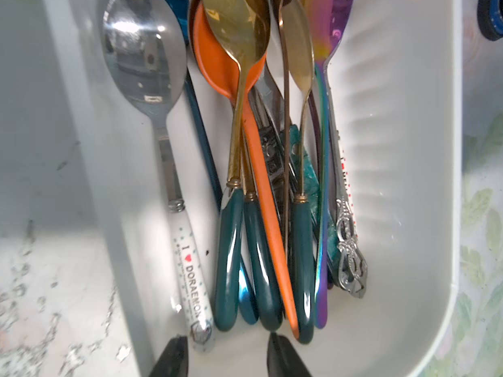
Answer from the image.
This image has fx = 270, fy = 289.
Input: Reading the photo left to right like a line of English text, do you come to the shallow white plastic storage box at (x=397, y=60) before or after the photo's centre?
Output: after
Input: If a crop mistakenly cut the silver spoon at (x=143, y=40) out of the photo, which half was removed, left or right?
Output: left
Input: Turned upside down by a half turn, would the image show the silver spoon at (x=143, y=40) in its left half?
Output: no
